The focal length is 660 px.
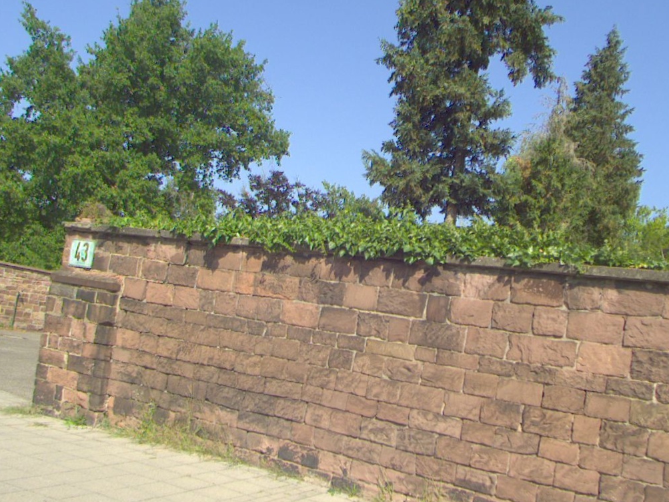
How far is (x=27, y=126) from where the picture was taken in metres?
35.7

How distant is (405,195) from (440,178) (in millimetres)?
910

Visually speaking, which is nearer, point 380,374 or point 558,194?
point 380,374

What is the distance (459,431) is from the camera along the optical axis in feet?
16.1

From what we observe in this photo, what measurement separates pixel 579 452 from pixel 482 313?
120 cm

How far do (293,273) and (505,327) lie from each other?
6.61 feet

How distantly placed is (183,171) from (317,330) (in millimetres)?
31100

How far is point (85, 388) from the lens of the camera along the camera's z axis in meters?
6.92

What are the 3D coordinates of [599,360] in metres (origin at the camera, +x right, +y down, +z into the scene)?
(1.87, 0.74, 4.52)

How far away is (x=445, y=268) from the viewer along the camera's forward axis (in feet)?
17.2

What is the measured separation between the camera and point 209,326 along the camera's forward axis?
6.36 metres

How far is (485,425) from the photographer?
4859 millimetres

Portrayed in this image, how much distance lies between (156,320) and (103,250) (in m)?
1.12

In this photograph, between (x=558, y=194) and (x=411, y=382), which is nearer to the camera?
(x=411, y=382)

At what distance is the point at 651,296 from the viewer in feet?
14.5

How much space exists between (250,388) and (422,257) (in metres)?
2.00

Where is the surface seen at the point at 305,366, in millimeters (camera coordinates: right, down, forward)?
(-251, 983, 5785)

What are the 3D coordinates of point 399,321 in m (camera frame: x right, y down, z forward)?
(0.53, 0.55, 5.34)

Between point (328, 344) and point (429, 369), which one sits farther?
point (328, 344)

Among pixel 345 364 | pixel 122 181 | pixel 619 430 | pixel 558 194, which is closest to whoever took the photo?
pixel 619 430

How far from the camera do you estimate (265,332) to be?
599 centimetres

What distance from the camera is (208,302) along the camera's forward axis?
253 inches

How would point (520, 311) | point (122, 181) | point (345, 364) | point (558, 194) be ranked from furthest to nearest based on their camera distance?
point (122, 181) → point (558, 194) → point (345, 364) → point (520, 311)
